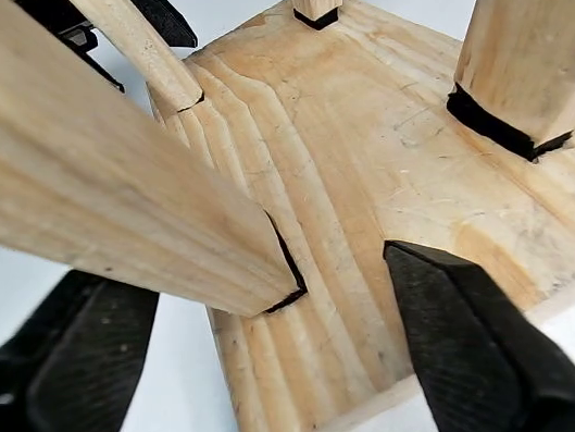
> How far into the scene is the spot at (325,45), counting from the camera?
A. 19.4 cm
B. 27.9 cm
A
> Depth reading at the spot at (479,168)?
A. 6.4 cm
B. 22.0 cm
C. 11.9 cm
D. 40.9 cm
C
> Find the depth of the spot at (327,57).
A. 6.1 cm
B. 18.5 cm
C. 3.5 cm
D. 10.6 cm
B
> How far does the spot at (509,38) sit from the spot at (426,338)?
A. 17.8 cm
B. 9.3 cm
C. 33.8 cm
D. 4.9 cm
B
